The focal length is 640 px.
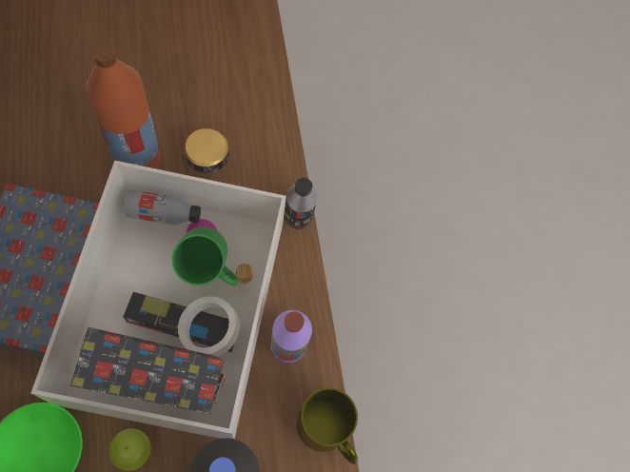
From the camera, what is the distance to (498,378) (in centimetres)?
182.7

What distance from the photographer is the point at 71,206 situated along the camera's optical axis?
1125 millimetres

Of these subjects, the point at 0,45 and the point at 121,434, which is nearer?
the point at 121,434

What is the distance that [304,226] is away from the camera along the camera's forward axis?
120.1 centimetres

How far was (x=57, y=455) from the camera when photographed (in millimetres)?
1014

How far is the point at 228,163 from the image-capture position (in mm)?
1250

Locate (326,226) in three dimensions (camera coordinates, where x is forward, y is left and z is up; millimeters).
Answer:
(1962, -36, 31)

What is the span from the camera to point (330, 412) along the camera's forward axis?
42.48 inches

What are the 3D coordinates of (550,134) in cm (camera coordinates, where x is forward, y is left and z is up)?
(217.3, -80.4, 34.6)

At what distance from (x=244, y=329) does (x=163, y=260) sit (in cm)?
19.6

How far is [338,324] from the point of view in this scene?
72.64 inches

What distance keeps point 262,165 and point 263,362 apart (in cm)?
38.8

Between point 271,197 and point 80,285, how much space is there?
0.345 metres

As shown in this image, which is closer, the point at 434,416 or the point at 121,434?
the point at 121,434

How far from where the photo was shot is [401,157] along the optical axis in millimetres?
2082

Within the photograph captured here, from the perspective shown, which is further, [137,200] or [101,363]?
[137,200]

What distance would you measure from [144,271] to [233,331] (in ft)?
0.746
